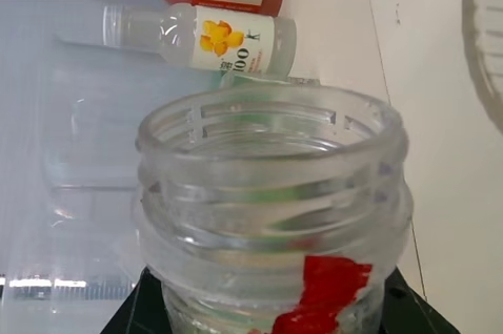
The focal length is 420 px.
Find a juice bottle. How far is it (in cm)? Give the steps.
Pixel: (192, 36)
Endpoints: (105, 23), (294, 50)
Span in pixels = sqrt((294 - 105)**2 + (50 - 23)**2) = 191 px
Physical span ~ 18.9 cm
Depth = focal length * physical span / span in pixels = 420 * 18.9 / 191 = 41.6 cm
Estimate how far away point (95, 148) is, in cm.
40.7
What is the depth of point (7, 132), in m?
0.750
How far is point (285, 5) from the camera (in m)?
0.447
